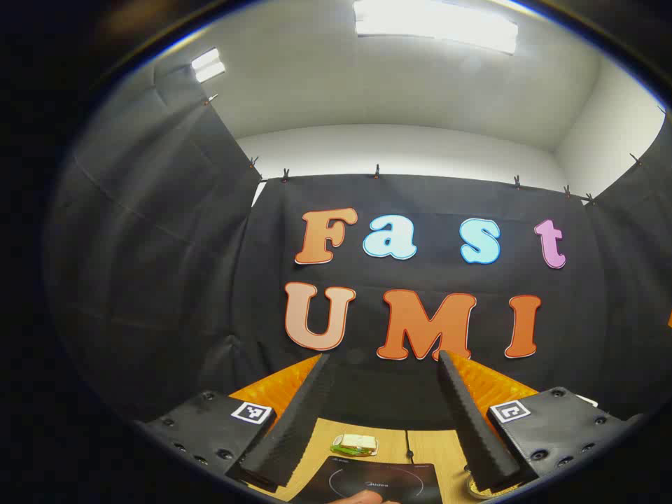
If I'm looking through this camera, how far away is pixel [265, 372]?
Looks like 31.4 inches.
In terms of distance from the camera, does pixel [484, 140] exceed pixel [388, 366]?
Yes
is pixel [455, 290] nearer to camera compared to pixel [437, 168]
Yes
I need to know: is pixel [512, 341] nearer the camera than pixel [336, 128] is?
Yes
